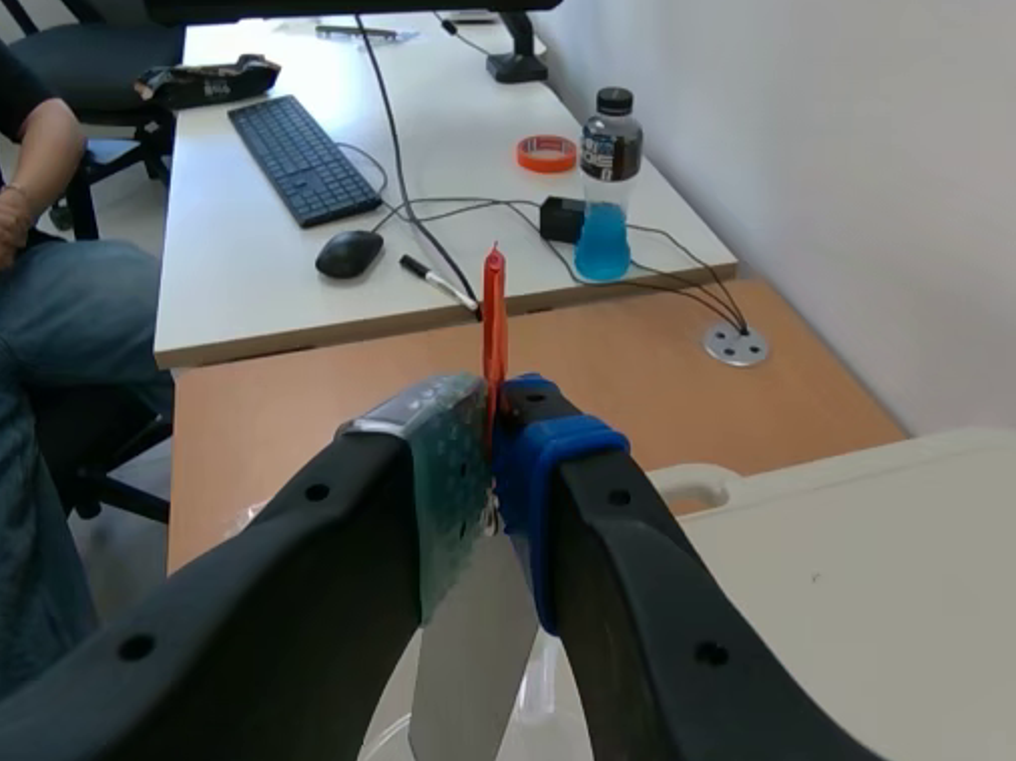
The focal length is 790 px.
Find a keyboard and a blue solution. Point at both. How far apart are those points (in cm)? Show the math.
Keyboard: at (308, 169), depth ≈ 111.7 cm
Blue solution: at (603, 260), depth ≈ 96.2 cm
Offset in the image plane ≈ 44.2 cm
Depth offset = 111.7 - 96.2 = 15.5 cm
Distance = √(offset in the image plane² + depth offset²) = √(44.2² + 15.5²) = 46.8 cm
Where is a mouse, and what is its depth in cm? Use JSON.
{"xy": [348, 256], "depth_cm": 94.0}
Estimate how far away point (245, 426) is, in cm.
76.6
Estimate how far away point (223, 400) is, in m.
0.792
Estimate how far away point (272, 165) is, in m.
1.127
